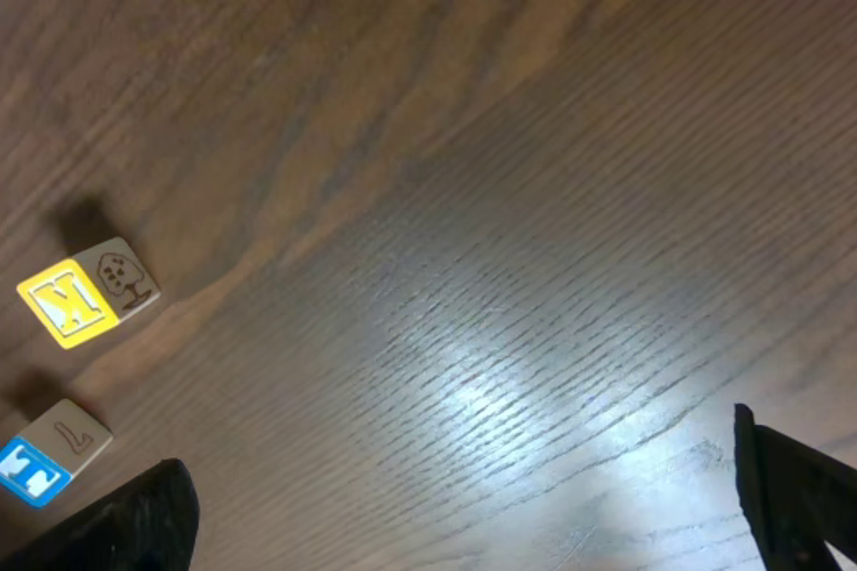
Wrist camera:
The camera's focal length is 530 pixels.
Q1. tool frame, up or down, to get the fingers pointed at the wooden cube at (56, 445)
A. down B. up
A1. A. down

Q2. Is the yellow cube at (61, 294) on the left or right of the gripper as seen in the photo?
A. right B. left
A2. B. left

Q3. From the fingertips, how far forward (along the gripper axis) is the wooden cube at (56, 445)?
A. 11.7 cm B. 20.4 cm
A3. A. 11.7 cm

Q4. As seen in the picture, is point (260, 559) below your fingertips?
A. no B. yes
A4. B. yes

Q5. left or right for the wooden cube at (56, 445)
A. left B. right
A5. A. left

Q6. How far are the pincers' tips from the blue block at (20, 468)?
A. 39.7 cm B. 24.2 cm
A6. B. 24.2 cm

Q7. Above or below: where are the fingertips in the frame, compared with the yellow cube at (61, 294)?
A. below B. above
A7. A. below

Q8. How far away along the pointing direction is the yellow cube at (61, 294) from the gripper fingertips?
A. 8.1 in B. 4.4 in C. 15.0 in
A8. B. 4.4 in

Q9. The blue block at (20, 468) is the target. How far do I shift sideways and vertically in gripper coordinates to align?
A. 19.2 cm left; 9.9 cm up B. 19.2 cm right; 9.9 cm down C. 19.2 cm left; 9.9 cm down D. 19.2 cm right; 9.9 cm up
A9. C. 19.2 cm left; 9.9 cm down

